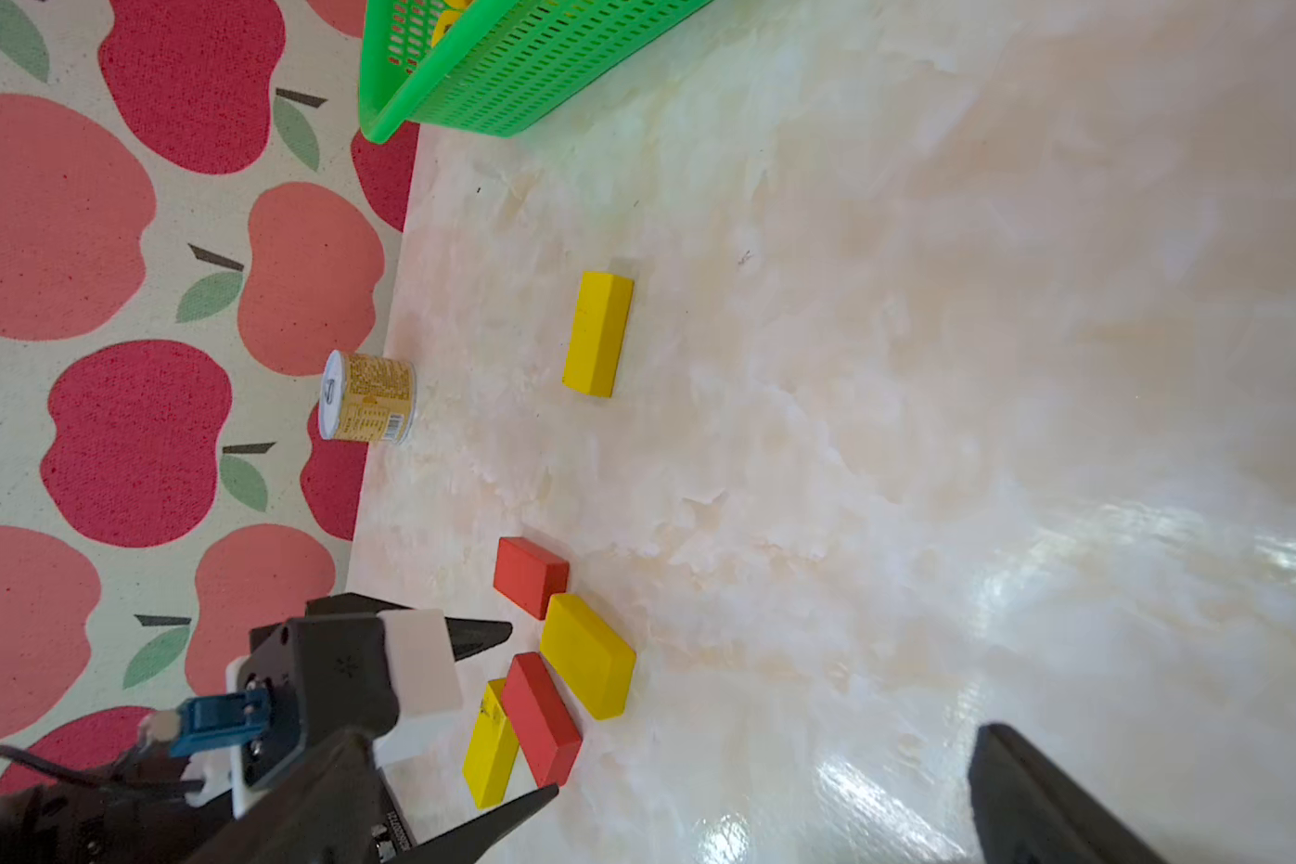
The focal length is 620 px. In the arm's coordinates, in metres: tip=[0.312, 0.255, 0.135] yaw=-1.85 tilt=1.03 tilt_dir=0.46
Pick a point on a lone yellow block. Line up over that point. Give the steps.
Lone yellow block: pixel (597, 333)
Where the gripper would land: (996, 680)
Gap right in the picture ≈ -0.180 m
Gap up in the picture ≈ 0.140 m
Picture right, in the arm's axes = (cos(yaw), sin(yaw)) = (cos(-1.85), sin(-1.85)) = (-0.276, -0.961)
Picture up, in the arm's axes = (-sin(yaw), cos(yaw)) = (0.961, -0.276)
Move = gap right × picture right + gap up × picture up = -0.180 × (-0.276, -0.961) + 0.140 × (0.961, -0.276) = (0.184, 0.134) m
Target = tip + move = (0.312, 0.255) + (0.184, 0.134) = (0.496, 0.389) m
Length of the move = √(0.184² + 0.134²) = 0.228 m
Lined up before moving (within 0.02 m)? 0.228 ≥ 0.02, so no
